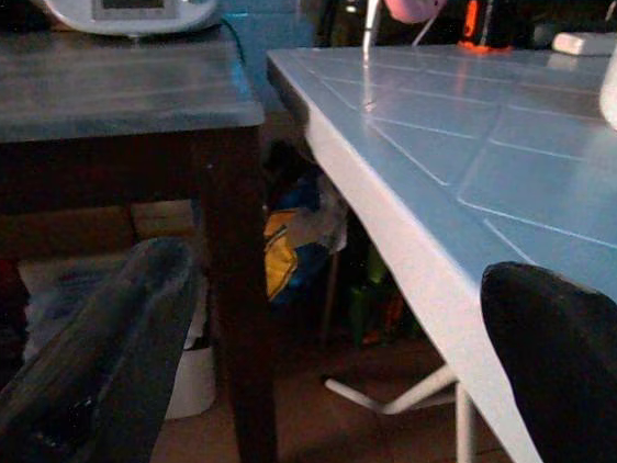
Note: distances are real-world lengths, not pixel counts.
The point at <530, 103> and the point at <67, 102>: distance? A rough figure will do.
409 millimeters
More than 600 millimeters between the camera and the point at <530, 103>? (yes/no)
No
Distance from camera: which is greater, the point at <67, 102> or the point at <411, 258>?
The point at <67, 102>
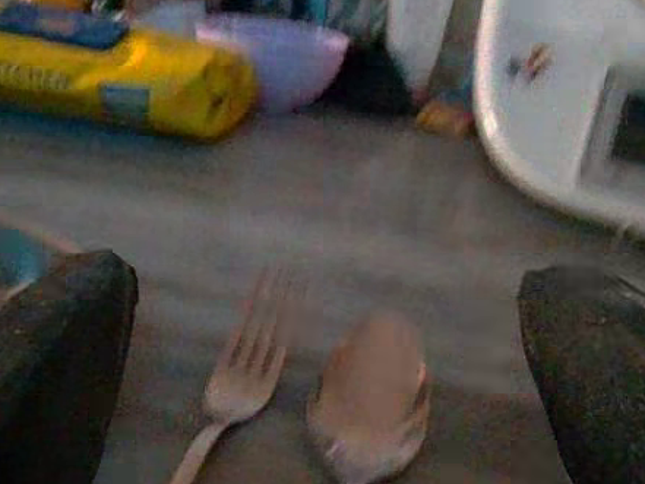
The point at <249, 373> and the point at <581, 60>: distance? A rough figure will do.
314 millimeters
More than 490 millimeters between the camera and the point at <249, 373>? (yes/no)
No
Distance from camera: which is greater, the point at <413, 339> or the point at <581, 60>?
The point at <581, 60>
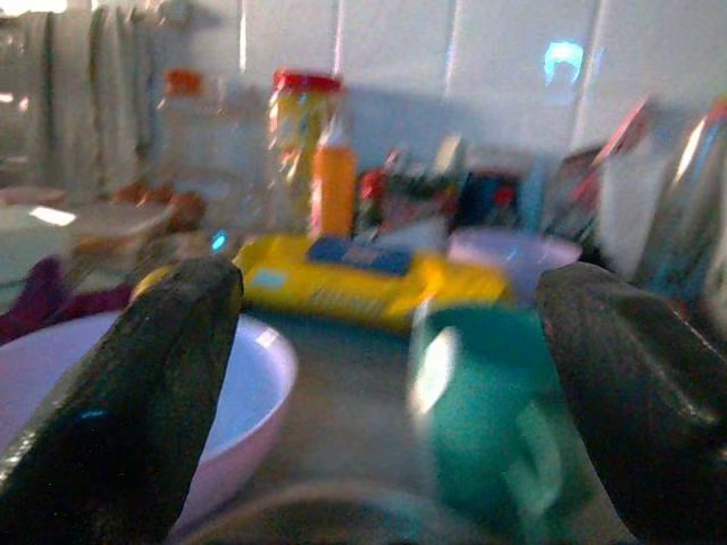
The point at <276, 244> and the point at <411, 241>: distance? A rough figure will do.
187 millimeters
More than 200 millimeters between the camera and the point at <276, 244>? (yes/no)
Yes
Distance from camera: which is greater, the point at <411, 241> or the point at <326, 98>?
The point at <326, 98>
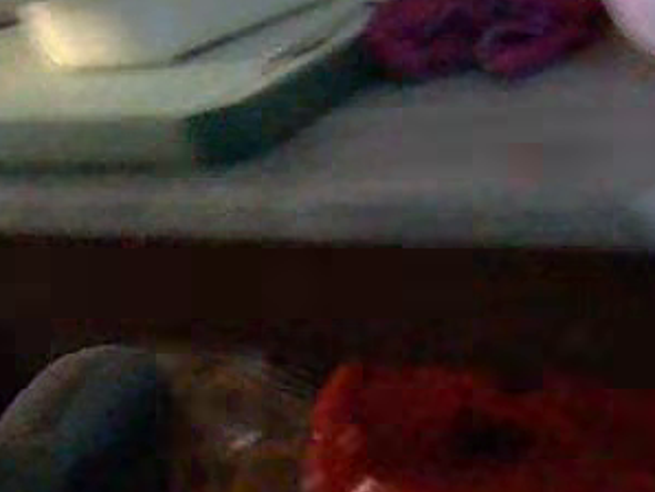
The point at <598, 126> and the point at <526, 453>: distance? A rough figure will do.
288 millimeters
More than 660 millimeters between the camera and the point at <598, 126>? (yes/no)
No
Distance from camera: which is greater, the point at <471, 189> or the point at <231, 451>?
The point at <231, 451>
